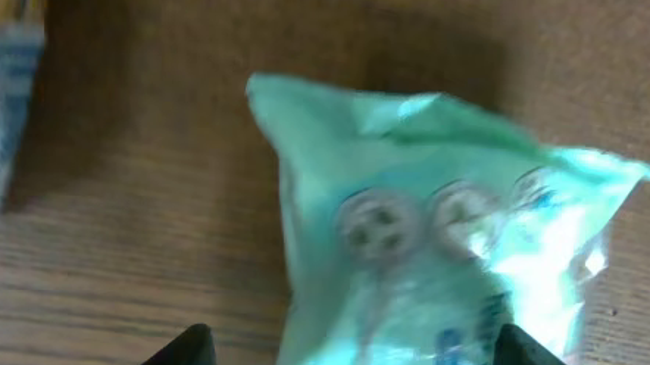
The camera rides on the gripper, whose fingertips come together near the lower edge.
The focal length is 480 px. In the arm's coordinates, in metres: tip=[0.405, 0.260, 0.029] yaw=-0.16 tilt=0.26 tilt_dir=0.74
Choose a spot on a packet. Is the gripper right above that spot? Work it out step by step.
Packet: at (446, 215)
Spot straight below the gripper: (344, 351)
Gap right in the image ≈ 0.020 m
Gap up in the image ≈ 0.028 m
Image right, in the arm's axes = (cos(yaw), sin(yaw)) = (cos(-0.16), sin(-0.16)) = (0.987, -0.159)
Image up, in the arm's axes = (-sin(yaw), cos(yaw)) = (0.159, 0.987)
Move = gap right × image right + gap up × image up = 0.020 × (0.987, -0.159) + 0.028 × (0.159, 0.987) = (0.024, 0.024) m
Goal = tip + move = (0.405, 0.260) + (0.024, 0.024) = (0.429, 0.284) m
Length of the move = √(0.024² + 0.024²) = 0.034 m
Lined up (within 0.02 m)? 0.034 ≥ 0.02, so no
